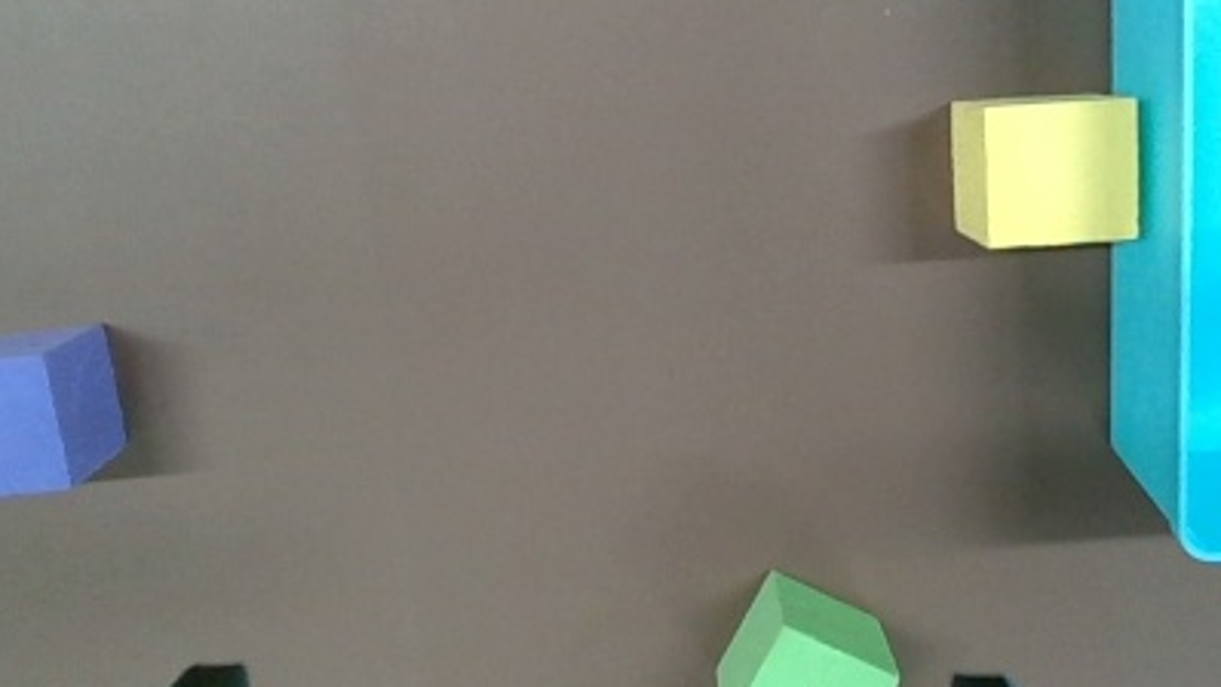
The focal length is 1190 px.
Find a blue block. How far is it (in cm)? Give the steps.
Pixel: (16, 415)
Opposite edges: (5, 338), (23, 490)
Size in the image = √((23 − 5)² + (490 − 338)²) = 153 px
True size ≈ 6.6 cm
Depth = focal length × true size ÷ size in the image = 1190 × 6.6 ÷ 153 = 51.3 cm
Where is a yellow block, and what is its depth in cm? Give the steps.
Pixel: (1044, 170)
Opposite edges: (955, 171), (1136, 171)
Size in the image = 1136 − 955 = 181 px
True size ≈ 7.5 cm
Depth = focal length × true size ÷ size in the image = 1190 × 7.5 ÷ 181 = 49.3 cm
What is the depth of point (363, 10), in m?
0.53
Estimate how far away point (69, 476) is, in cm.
50.4
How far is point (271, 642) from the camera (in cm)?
58.2
